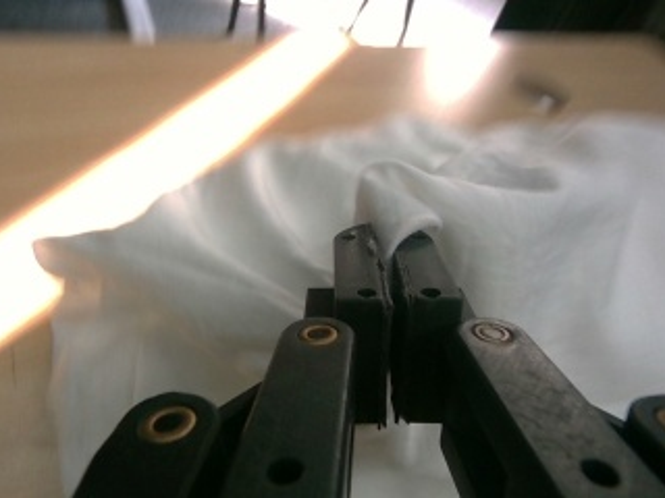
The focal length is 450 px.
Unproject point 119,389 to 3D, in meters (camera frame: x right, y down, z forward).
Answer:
(-0.072, 0.047, 0.152)

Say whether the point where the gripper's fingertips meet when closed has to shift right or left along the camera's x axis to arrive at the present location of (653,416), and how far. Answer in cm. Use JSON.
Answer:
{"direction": "right", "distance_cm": 3.5}

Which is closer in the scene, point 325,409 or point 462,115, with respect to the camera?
point 325,409

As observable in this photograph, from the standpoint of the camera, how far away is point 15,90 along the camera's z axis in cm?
24.6

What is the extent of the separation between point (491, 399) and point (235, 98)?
26.0 cm

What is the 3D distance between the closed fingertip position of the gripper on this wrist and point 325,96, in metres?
0.217

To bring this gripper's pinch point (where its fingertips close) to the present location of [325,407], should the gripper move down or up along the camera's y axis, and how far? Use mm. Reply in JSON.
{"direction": "down", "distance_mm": 25}

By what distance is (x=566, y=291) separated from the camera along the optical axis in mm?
203

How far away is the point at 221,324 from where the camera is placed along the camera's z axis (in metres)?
0.150

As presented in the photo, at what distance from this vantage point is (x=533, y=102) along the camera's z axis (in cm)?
35.4

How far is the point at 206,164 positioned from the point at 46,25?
1.481m

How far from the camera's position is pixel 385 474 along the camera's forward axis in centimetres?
15.6

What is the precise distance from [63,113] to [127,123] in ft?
0.110

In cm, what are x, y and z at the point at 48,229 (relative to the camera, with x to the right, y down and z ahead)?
(-12.3, -0.9, 19.5)

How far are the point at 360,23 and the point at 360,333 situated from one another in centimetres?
173.2

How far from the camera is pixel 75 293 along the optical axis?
6.95 inches

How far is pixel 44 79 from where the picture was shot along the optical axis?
25.7 cm

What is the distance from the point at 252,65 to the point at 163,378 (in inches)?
8.94

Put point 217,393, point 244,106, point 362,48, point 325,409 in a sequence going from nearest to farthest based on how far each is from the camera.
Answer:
point 325,409
point 217,393
point 244,106
point 362,48

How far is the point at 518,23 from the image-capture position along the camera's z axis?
1.353 m

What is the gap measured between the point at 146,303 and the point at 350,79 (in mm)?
222

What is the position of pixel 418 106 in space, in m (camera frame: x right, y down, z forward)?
(0.060, -0.100, 0.315)

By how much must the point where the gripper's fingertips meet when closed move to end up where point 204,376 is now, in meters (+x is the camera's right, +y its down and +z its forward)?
(-0.051, 0.050, 0.054)

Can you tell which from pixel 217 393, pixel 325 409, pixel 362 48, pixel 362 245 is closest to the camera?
pixel 325 409

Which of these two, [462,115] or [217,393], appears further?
[462,115]

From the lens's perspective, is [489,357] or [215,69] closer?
[489,357]

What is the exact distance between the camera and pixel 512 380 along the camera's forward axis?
0.202ft
